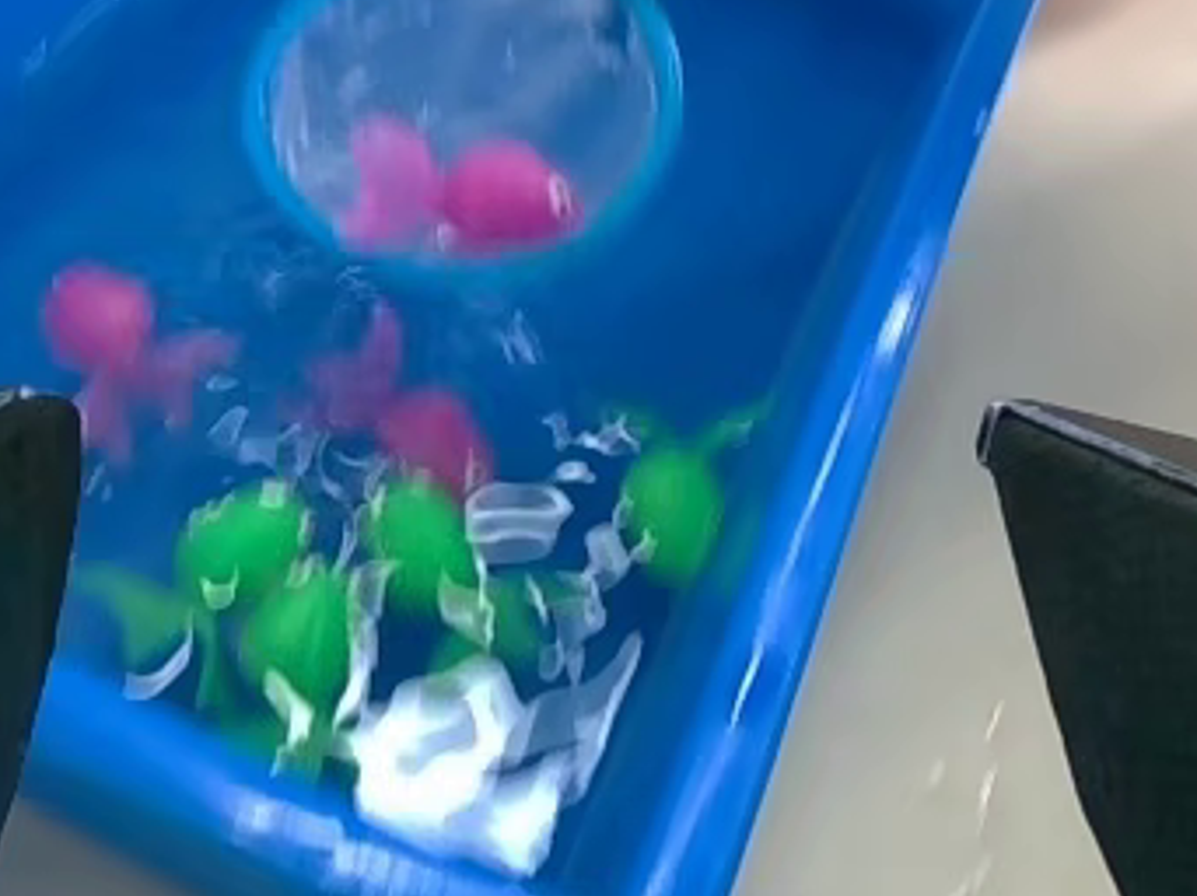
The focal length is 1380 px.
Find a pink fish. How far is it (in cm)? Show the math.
Position in the image: (425, 425)
Opposite edges: (398, 400), (482, 484)
Apparent size = √((482 − 398)² + (484 − 400)²) = 119 px
Actual size ≈ 2.1 cm
Distance = focal length × actual size / apparent size = 1380 × 2.1 / 119 = 24.4 cm
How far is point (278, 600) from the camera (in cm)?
21.0
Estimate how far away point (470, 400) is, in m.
0.25
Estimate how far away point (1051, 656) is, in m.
0.09
